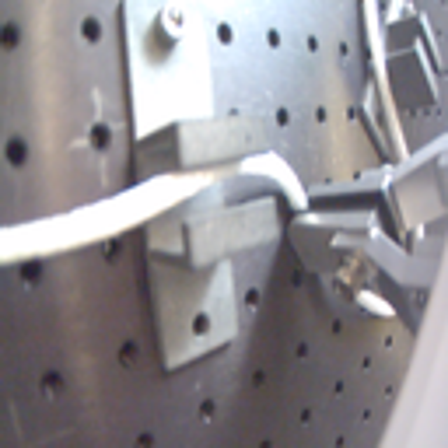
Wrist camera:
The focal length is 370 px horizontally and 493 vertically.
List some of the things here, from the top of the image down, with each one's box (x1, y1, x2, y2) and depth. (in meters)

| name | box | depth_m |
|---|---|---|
| gray metal bracket | [388, 10, 444, 74] | 0.181 |
| gray metal bracket | [388, 38, 438, 108] | 0.175 |
| gray metal bracket | [136, 116, 270, 178] | 0.086 |
| gray metal bracket | [147, 189, 280, 371] | 0.116 |

